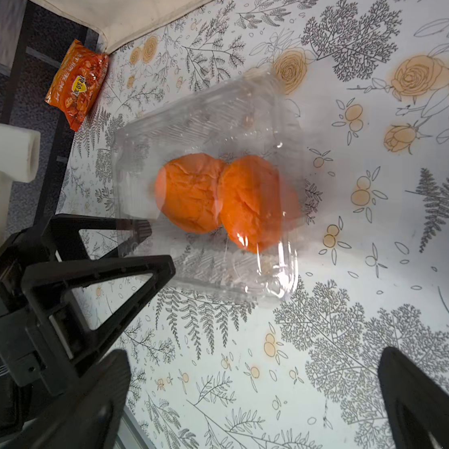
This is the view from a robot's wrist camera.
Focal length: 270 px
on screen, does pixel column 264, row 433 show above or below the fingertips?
below
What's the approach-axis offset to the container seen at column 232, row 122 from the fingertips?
approx. 22.4 cm
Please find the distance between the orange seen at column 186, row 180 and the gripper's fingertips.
approx. 16.1 cm
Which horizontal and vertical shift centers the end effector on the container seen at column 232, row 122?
2.1 cm to the left, then 3.8 cm up
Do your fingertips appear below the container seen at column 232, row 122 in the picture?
yes
